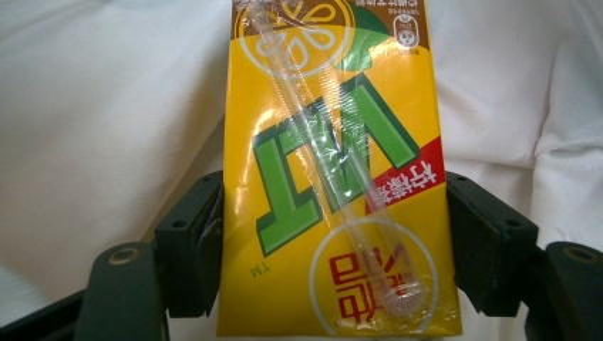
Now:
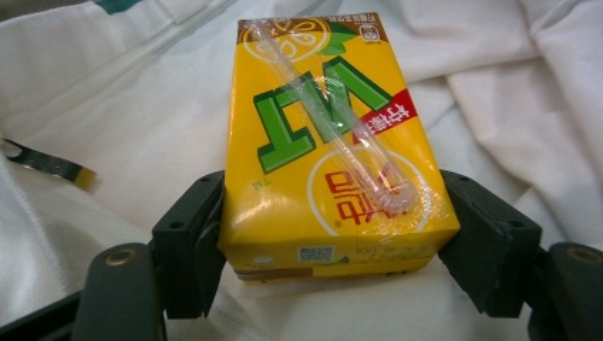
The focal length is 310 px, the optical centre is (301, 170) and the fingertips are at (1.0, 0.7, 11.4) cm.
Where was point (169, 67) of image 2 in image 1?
[116, 25]
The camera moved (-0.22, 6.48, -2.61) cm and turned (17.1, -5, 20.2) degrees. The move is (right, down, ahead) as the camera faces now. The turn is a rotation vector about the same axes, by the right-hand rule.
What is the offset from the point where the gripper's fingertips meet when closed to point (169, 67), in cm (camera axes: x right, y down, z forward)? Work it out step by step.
In image 1: (116, 25)
Lens distortion: small
Without the rotation = (116, 25) rotated by (-17.1, 5, -20.2) degrees = (141, 188)
Parallax in y = 188 − 67 = 121 px
Pixels from centre = 188 − 170 = 18 px
Depth = (focal length × move down − pixels from centre × move ahead) ÷ parallax = (310 × 6.48 − 18 × (-2.61)) ÷ 121 = (2008.8 − (-46.98)) ÷ 121 = 2055.78 ÷ 121 = 17.0 cm
Right of the camera = (x − centre x) × depth ÷ focal length = (169 − 301) × 17.0 ÷ 310 = -7.2 cm
Down from the camera = (y − centre y) × depth ÷ focal length = (67 − 170) × 17.0 ÷ 310 = -5.6 cm
From the fingertips = (right, down, depth) − fingertips = (-7.2, -5.6, 17.0) − (1.0, 0.7, 11.4) = (-8.2, -6.3, 5.6) cm
Would the fingertips close on that exact spot? no
